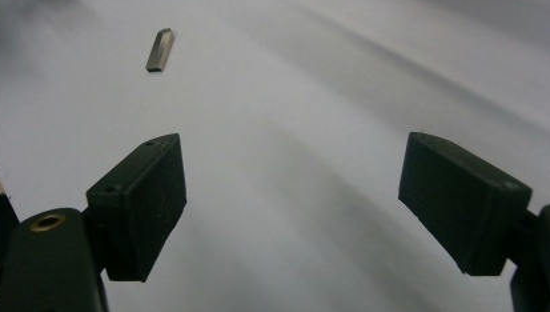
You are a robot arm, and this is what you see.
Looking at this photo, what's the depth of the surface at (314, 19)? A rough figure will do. 0.20 meters
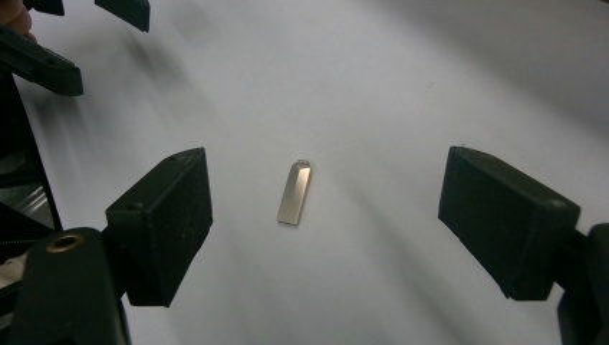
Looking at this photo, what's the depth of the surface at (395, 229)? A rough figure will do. 0.16 meters
